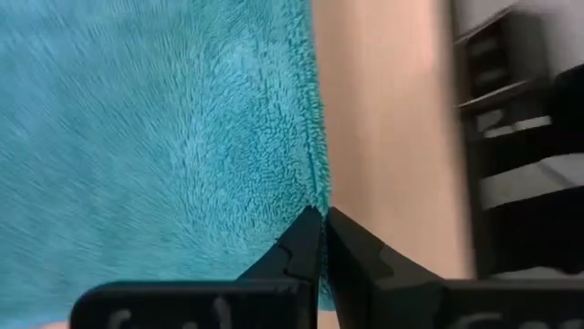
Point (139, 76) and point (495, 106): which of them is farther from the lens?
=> Point (495, 106).
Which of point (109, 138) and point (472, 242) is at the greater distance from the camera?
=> Point (472, 242).
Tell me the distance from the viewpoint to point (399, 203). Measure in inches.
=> 6.7 inches.
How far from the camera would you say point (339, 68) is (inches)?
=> 6.8 inches.
